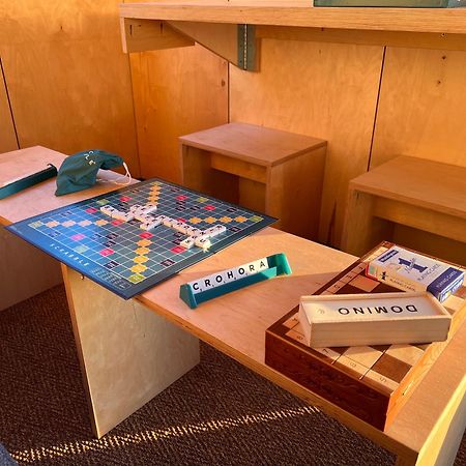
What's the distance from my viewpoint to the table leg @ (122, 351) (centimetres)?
138.7 centimetres
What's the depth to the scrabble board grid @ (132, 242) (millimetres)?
1184 millimetres
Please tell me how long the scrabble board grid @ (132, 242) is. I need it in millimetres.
442 millimetres
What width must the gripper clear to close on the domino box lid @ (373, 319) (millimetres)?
62 millimetres
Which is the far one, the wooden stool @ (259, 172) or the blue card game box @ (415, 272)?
the wooden stool
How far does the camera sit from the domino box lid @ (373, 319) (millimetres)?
897 millimetres
